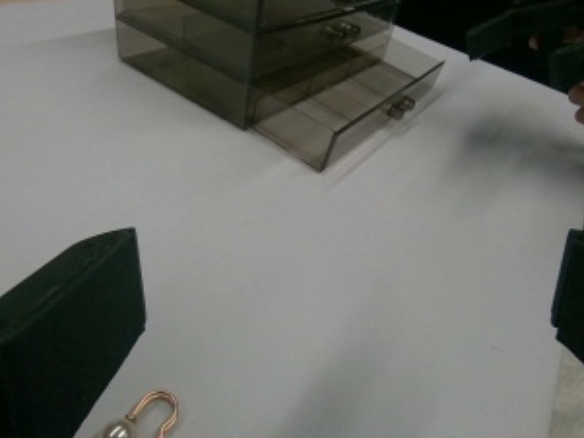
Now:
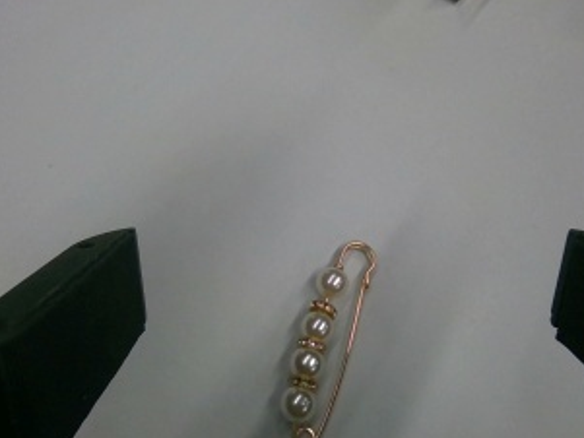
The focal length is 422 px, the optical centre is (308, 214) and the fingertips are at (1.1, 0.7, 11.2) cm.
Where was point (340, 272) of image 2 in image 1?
[129, 424]
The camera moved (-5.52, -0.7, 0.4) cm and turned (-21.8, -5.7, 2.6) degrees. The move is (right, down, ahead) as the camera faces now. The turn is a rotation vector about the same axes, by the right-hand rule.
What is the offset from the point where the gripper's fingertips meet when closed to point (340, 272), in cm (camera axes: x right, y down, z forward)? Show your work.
Same point in image 1: (129, 424)
Lens distortion: small
Corrected for the turn = (129, 424) rotated by (21.8, 5.7, -2.6) degrees = (197, 250)
Disparity in x = 197 − 340 = -143 px
Pixels from centre = 197 − 308 = -111 px
Depth = (focal length × move right − pixels from centre × move ahead) ÷ disparity = (422 × (-5.52) − (-111) × 0.4) ÷ (-143) = (-2329.44 − (-44.4)) ÷ (-143) = -2285.04 ÷ (-143) = 16.0 cm
Right of the camera = (x − centre x) × depth ÷ focal length = (340 − 308) × 16.0 ÷ 422 = 1.2 cm
Down from the camera = (y − centre y) × depth ÷ focal length = (272 − 214) × 16.0 ÷ 422 = 2.2 cm
Offset = (right, down, depth) − fingertips = (1.2, 2.2, 16.0) − (1.1, 0.7, 11.2) = (0.1, 1.5, 4.8) cm
Between the fingers? no
